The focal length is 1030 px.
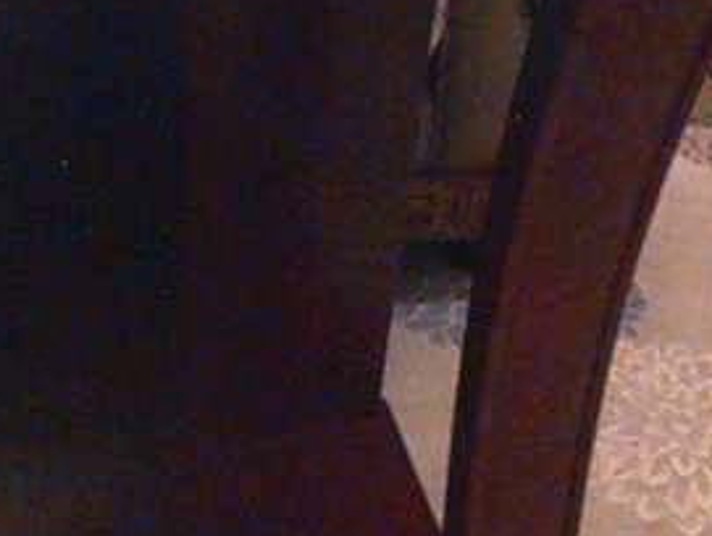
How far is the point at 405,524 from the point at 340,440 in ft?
0.347

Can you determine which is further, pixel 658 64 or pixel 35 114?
pixel 35 114

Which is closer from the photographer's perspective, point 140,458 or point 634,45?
point 634,45

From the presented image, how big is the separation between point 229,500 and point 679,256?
82.2 cm

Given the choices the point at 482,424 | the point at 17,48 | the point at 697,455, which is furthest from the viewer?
the point at 697,455

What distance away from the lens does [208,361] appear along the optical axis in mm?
829

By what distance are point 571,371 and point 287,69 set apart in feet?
1.105

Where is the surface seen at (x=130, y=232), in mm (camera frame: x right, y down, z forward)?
(-163, -24, 749)

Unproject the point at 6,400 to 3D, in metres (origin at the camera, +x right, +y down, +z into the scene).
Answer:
(-0.266, 0.101, 0.774)

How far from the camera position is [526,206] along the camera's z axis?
44.1 cm

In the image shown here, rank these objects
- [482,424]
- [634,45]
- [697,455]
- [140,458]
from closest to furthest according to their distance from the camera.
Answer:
[634,45] → [482,424] → [140,458] → [697,455]

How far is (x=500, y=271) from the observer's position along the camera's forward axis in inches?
18.03

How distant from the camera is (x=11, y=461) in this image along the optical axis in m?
0.788

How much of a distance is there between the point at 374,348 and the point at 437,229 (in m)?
0.356

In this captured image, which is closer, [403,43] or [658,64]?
[658,64]

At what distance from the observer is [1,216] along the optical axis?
70.6 cm

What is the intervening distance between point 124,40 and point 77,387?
0.274m

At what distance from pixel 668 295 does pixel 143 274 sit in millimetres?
768

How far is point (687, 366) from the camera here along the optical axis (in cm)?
117.0

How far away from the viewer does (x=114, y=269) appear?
76.0 centimetres

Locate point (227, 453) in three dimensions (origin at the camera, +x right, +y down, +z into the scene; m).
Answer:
(-0.107, 0.155, 0.846)

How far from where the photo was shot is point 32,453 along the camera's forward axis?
797mm

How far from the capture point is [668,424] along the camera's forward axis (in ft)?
3.519
